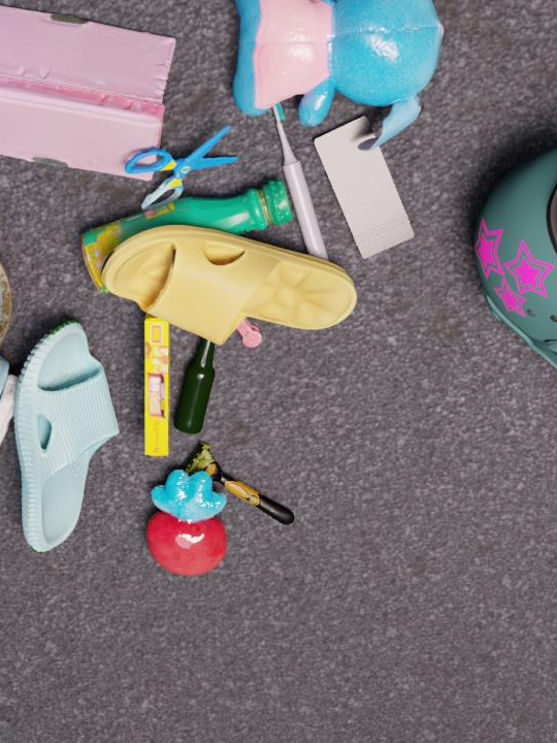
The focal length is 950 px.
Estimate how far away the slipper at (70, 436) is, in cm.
102.3
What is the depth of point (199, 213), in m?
0.921
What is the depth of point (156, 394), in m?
0.994
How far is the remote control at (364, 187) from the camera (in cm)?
95.5
